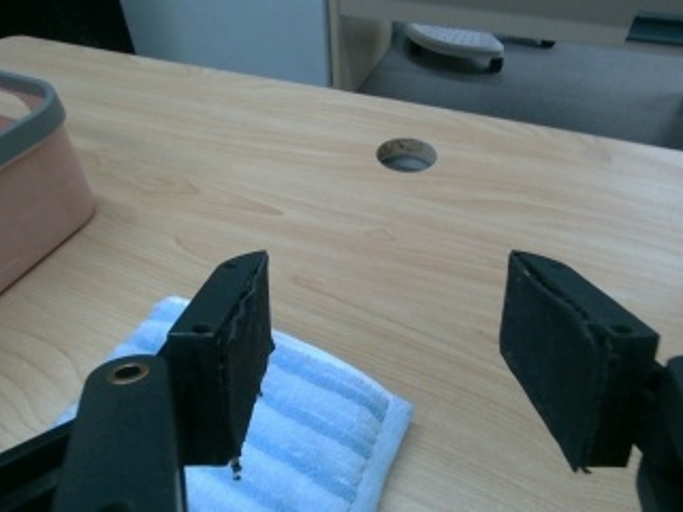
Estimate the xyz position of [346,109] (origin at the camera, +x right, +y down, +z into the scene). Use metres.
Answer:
(0.005, -0.137, 0.435)

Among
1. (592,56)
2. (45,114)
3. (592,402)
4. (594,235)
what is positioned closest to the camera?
(592,402)

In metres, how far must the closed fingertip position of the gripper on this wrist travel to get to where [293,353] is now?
0.12

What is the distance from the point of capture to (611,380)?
0.07m

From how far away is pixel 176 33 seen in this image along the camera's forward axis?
1.55 m

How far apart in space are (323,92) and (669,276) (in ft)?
1.09

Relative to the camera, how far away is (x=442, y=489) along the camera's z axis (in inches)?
8.00

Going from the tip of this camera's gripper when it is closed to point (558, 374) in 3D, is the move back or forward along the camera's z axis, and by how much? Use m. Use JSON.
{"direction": "back", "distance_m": 0.034}

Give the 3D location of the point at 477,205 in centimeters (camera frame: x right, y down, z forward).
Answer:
(9.8, -3.6, 33.5)

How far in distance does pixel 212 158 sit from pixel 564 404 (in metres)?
0.36

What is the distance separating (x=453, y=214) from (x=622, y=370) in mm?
270

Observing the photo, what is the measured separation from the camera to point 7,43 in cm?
57.2

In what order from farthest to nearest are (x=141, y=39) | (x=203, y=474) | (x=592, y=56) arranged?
(x=592, y=56) > (x=141, y=39) > (x=203, y=474)

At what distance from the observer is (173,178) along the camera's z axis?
368 mm

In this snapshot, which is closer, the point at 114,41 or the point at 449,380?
the point at 449,380

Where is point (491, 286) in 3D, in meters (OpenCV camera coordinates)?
(0.092, 0.019, 0.282)

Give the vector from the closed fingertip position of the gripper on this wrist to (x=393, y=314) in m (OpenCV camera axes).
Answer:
(0.020, 0.028, 0.158)

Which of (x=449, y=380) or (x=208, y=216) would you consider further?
(x=208, y=216)

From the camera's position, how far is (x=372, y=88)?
1.68 metres

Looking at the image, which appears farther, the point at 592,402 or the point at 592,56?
the point at 592,56

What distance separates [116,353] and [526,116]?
5.133ft

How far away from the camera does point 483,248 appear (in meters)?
0.30

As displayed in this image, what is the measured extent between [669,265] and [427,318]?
0.16 meters

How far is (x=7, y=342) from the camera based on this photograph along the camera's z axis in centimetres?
26.4

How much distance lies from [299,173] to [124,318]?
0.17 metres

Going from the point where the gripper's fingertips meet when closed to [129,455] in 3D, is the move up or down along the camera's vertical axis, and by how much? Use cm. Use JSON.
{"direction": "down", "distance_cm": 1.6}

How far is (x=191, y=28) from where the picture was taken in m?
1.52
